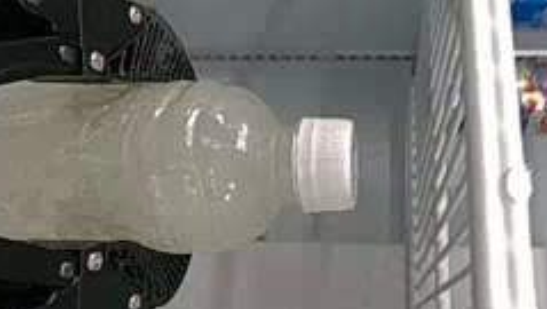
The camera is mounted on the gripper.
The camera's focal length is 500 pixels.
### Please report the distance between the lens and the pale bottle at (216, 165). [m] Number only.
0.153

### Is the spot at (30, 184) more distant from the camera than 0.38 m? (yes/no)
no

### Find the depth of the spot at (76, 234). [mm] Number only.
159

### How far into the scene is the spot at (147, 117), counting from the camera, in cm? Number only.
15.1

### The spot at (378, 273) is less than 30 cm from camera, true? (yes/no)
no

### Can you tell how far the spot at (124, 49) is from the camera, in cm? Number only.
15.6

